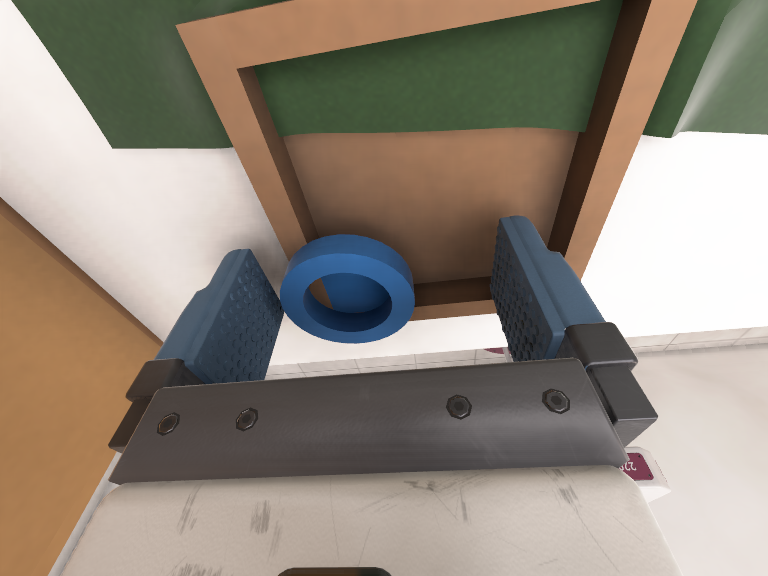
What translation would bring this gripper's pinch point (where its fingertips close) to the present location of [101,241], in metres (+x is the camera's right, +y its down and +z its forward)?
(-0.124, -0.013, 0.009)

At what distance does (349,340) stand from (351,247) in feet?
0.169

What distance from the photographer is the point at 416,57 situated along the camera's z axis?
8.8 cm

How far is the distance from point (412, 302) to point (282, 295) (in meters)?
0.051

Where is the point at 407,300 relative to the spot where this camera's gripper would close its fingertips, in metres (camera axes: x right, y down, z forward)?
(0.012, 0.013, -0.007)

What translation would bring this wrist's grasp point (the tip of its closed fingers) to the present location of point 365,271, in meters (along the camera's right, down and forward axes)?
(-0.004, 0.002, -0.018)

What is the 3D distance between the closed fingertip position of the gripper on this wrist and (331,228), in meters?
0.026

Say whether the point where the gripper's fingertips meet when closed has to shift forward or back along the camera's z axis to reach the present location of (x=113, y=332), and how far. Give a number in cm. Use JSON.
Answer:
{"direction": "forward", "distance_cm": 3.4}

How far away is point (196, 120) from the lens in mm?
101

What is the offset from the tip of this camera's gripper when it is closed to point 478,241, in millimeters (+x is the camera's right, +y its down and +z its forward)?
(44, -13, 5)

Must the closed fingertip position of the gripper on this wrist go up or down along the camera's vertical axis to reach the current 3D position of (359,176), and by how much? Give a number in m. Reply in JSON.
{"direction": "up", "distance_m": 0.033}

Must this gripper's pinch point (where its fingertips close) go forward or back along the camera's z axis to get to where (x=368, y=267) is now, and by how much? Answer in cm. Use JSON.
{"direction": "back", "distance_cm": 1.9}

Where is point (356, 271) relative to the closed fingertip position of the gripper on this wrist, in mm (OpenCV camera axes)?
(-7, 2, -18)

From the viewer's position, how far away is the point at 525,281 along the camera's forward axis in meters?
0.092

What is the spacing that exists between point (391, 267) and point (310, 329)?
0.051 metres

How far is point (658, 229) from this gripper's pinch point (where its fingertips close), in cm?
12.2

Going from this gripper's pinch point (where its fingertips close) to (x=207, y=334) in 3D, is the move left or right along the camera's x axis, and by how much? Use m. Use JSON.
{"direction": "left", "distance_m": 0.050}

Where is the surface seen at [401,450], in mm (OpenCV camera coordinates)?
(3, 29, 56)

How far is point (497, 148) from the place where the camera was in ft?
0.353

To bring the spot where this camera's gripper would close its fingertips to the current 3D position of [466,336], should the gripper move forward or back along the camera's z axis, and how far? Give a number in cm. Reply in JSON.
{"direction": "forward", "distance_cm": 6.0}
